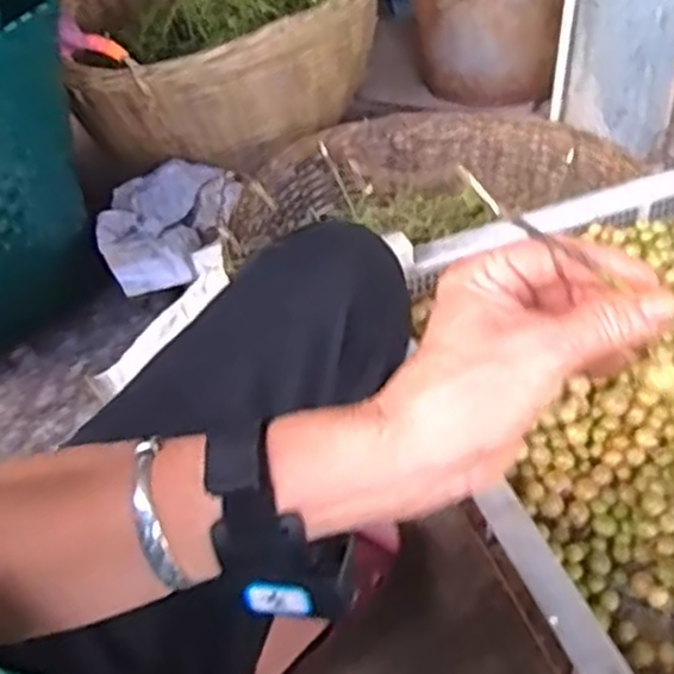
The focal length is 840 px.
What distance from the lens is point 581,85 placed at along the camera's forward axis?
137.6cm

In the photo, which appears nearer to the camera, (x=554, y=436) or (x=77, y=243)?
(x=554, y=436)

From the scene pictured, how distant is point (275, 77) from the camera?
3.866 feet

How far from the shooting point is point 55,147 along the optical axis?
1.04 metres

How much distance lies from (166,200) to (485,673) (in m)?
0.79

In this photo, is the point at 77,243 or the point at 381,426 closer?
the point at 381,426

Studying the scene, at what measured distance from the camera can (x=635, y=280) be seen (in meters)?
0.33

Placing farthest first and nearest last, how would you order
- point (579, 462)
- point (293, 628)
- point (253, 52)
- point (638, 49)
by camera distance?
1. point (638, 49)
2. point (253, 52)
3. point (293, 628)
4. point (579, 462)

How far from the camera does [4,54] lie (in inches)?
34.05

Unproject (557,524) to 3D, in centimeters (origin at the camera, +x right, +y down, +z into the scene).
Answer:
(14.2, 11.9, 56.3)

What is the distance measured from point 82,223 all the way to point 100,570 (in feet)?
3.04

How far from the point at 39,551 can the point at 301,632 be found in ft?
1.80

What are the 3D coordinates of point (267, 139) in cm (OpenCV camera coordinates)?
(-10.9, -30.9, 129.0)

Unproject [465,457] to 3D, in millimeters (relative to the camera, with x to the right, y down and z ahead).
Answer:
(46, 43, 315)

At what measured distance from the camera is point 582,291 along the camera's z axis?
347 millimetres

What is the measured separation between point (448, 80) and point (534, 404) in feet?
4.45

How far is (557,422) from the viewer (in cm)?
60.1

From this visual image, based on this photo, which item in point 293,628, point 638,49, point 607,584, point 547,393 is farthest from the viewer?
point 638,49

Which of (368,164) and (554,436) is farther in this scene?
(368,164)

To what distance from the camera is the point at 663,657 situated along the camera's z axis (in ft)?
1.65

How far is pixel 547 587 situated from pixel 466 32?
3.938ft

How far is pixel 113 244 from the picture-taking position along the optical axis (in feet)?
3.94

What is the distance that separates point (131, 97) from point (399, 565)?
2.399 feet
